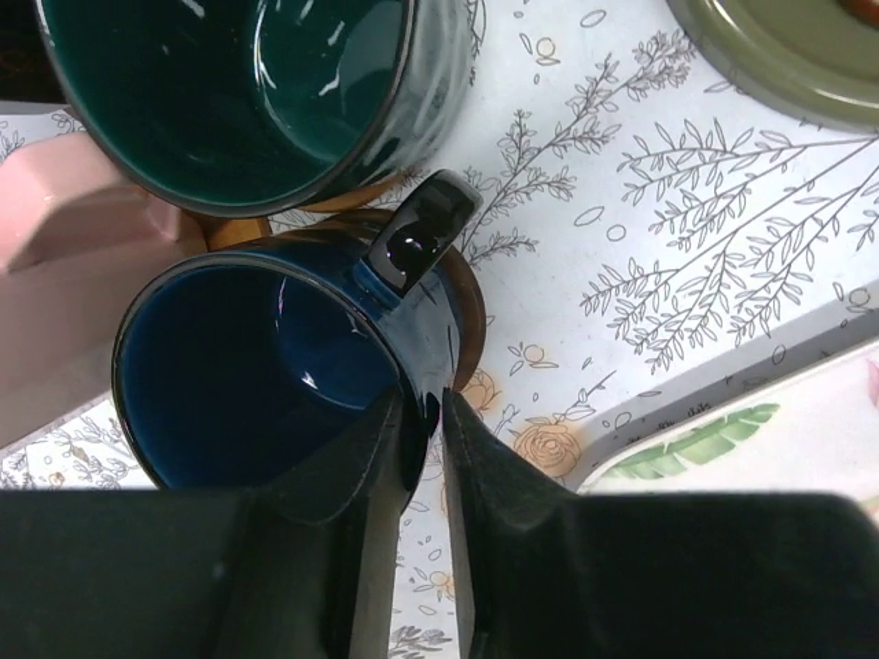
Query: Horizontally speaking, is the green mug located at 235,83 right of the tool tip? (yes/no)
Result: no
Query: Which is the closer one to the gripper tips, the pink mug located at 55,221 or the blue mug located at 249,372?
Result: the blue mug
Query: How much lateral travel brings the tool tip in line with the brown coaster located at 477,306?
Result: right 20 millimetres
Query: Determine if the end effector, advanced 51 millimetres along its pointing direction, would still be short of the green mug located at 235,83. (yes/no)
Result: yes
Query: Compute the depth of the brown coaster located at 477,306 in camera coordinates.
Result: 208 millimetres
